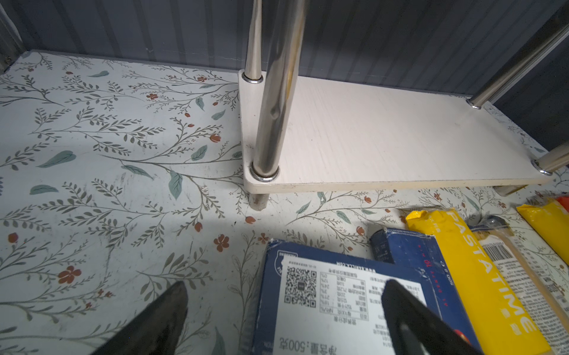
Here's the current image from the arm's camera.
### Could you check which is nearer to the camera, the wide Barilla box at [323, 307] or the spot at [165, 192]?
The wide Barilla box at [323, 307]

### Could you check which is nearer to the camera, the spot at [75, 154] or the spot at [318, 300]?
The spot at [318, 300]

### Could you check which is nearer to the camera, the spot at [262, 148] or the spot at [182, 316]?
The spot at [182, 316]

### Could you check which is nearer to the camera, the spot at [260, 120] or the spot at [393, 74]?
The spot at [260, 120]

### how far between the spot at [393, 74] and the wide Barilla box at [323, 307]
23.8 in

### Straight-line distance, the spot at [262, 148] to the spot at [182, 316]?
4.7 in

